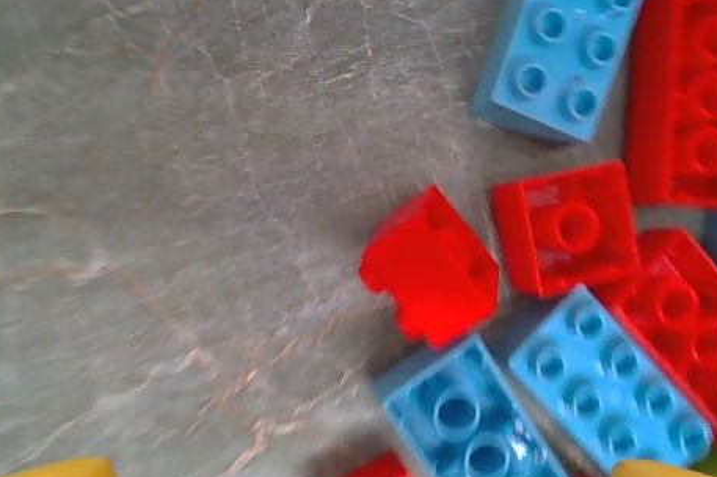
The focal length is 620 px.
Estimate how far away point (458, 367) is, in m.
0.171
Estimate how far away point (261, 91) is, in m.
0.176
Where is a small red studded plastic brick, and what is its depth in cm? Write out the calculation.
Location: (565, 223)
Edges: (503, 245), (633, 218)
Span in the image = sqrt((633 - 503)^2 + (245 - 218)^2) = 133 px
Physical span ≈ 3.7 cm
Distance = focal length * physical span / span in the image = 620 * 3.7 / 133 = 17.2 cm
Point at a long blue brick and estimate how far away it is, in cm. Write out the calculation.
Location: (565, 349)
Edges: (565, 429), (646, 354)
Span in the image = sqrt((646 - 565)^2 + (429 - 354)^2) = 110 px
Physical span ≈ 3.1 cm
Distance = focal length * physical span / span in the image = 620 * 3.1 / 110 = 17.5 cm
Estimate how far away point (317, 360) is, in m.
0.182
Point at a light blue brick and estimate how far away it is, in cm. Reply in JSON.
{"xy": [568, 19], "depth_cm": 16.6}
